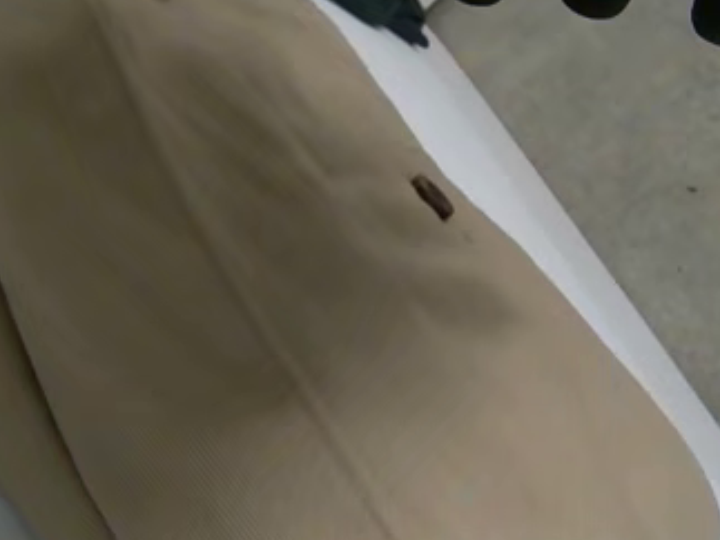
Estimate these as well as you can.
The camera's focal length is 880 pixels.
| point [678, 195] distance from viewpoint | 79.1 cm. |
| range to point [580, 148] | 85.7 cm. |
| Distance (point [634, 246], point [511, 213]) | 22.8 cm. |
| point [511, 213] z distance from camera | 62.6 cm. |
| point [518, 54] depth estimate | 92.1 cm. |
